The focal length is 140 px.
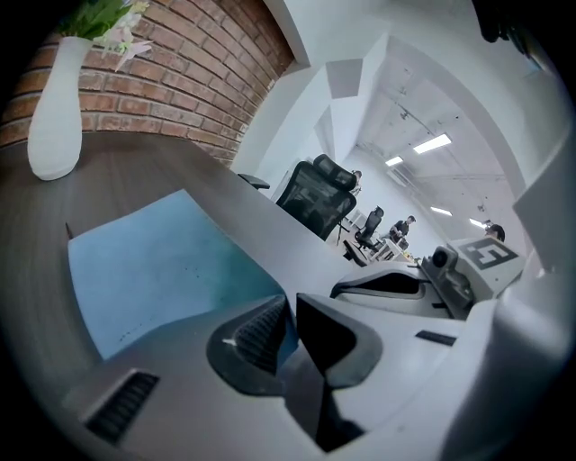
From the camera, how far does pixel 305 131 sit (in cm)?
87.6

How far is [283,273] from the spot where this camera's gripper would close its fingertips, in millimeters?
101

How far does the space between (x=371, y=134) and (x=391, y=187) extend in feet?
6.190

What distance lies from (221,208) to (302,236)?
0.668ft

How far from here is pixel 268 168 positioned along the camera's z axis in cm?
86.3

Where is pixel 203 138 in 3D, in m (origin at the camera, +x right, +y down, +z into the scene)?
(-0.409, -0.443, 0.514)

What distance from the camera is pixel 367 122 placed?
297.4 centimetres

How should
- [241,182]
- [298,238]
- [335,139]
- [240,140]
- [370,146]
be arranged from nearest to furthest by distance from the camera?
[298,238], [241,182], [240,140], [335,139], [370,146]

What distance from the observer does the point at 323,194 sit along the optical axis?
3.167 feet

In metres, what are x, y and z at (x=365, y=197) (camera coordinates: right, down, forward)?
(2.565, -1.105, 4.137)

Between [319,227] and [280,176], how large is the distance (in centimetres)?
53.4

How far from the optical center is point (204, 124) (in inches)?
18.36

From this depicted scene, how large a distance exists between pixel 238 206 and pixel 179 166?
0.630 ft

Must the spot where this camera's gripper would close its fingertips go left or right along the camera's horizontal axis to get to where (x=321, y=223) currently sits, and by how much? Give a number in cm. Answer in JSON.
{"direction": "right", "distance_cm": 22.7}

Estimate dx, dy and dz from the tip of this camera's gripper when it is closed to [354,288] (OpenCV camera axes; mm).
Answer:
(46, -5, -9)

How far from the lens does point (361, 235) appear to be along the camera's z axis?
2619 mm

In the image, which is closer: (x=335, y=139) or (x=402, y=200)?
(x=335, y=139)

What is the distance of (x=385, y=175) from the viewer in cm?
387.0

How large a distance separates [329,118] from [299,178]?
0.911 m

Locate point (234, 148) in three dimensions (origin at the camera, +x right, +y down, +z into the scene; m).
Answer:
(-0.334, -0.504, 0.723)

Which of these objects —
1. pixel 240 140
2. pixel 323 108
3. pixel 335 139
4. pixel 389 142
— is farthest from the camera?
pixel 389 142

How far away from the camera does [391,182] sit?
384.5cm

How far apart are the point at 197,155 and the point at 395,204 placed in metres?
5.337

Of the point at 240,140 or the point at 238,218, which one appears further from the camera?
the point at 240,140

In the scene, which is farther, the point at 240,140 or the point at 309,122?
the point at 309,122

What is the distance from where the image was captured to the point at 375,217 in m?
2.448
